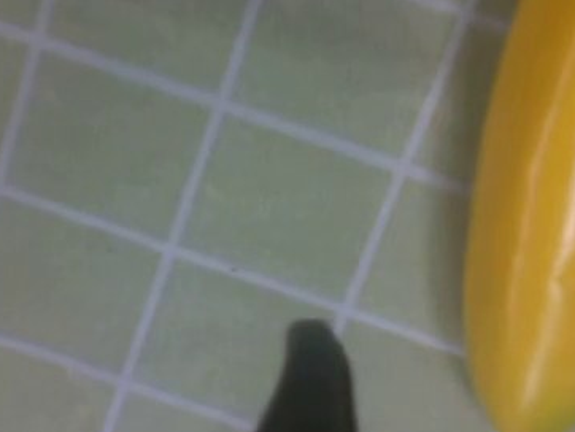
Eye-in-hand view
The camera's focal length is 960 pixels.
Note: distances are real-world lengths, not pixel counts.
[request] How far is pixel (129,38) to pixel (266,321)? A rough figure will do.
[reply] 3 inches
[request] Depth reading at pixel (129,38)? A rough figure will do.
[reply] 9 inches
[request] How much distance lies between pixel (447,278) and pixel (275,104), point to point? A rough figure will do.
[reply] 2 inches
